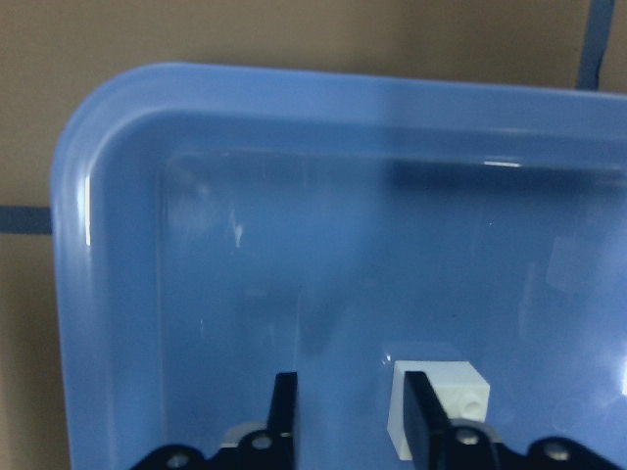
what is distance of the spot at pixel (481, 352) to the camera
Answer in cm.
19.2 cm

Depth to the spot at pixel (210, 368), please. Answer in cm.
17.9 cm

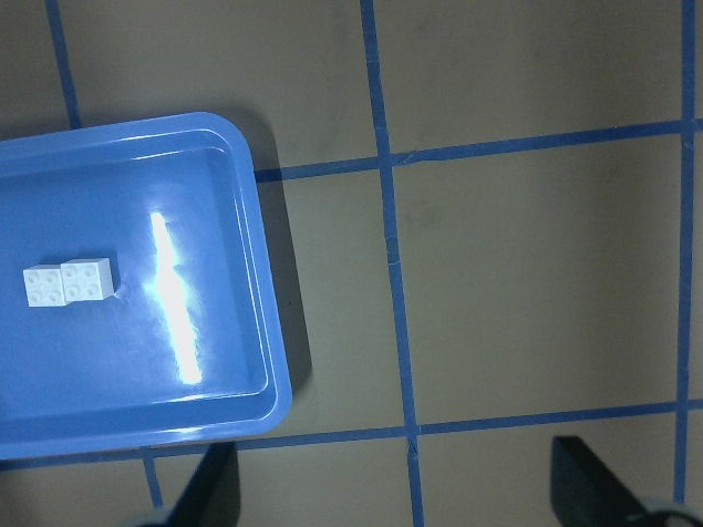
what is distance of the spot at pixel (88, 174) to the camera
Answer in cm.
42.5 cm

Depth to the spot at pixel (120, 40), please. Answer in cm.
40.3 cm

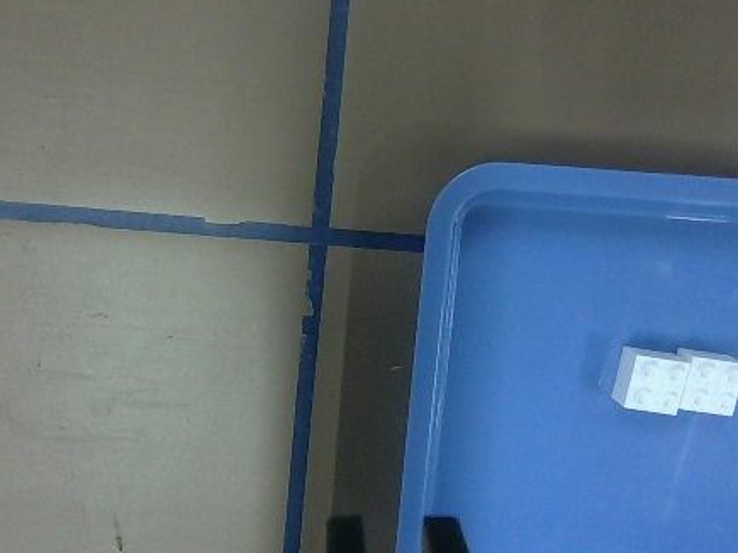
what is distance of the spot at pixel (494, 4) to the camera
Answer in cm.
42.8 cm

Depth to the spot at pixel (67, 178), please. Answer in cm.
42.2 cm

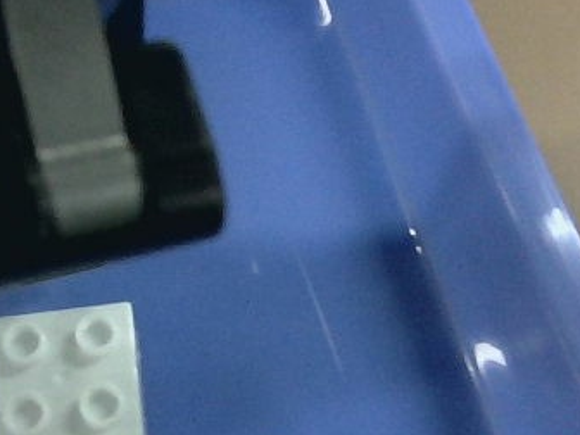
what is distance of the spot at pixel (45, 199) to the camera
Answer in cm.
9.4 cm

Depth to the spot at pixel (180, 102), please. Answer in cm.
11.2 cm

